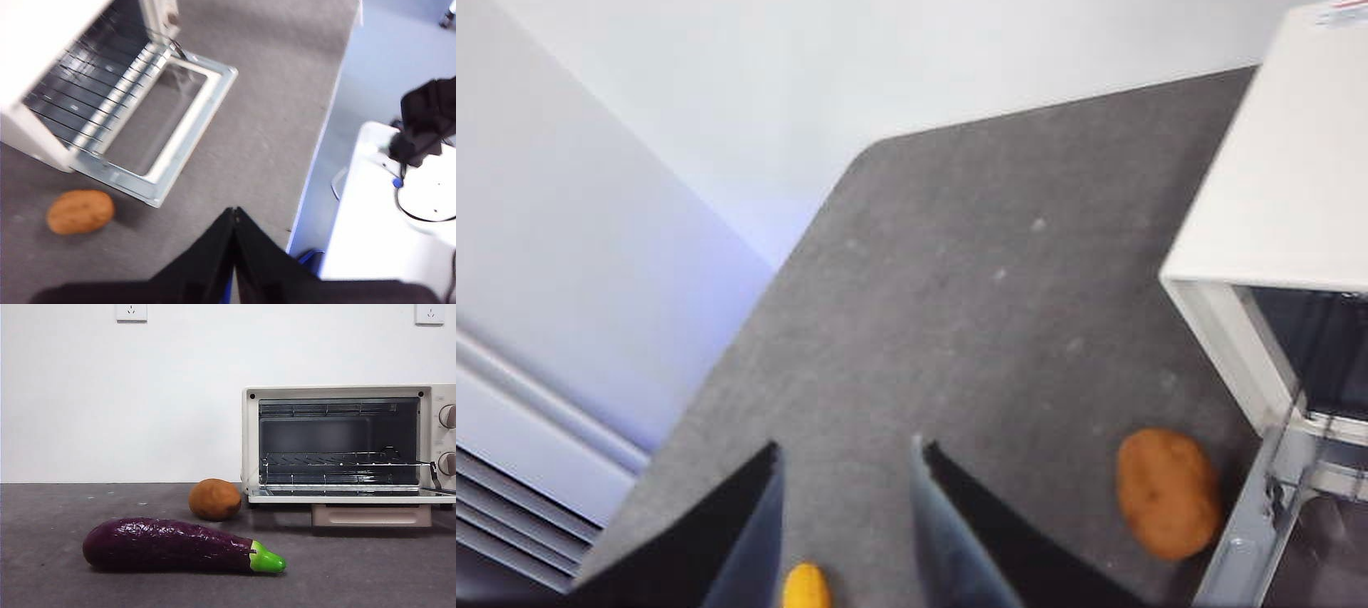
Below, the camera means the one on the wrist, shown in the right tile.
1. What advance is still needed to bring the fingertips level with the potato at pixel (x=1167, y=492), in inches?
10.8 in or so.
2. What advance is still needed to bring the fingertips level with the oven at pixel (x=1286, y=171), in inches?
9.9 in or so.
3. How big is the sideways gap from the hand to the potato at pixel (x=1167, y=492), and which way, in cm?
I'd say 19.4 cm right.
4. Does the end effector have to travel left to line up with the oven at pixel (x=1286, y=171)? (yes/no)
No
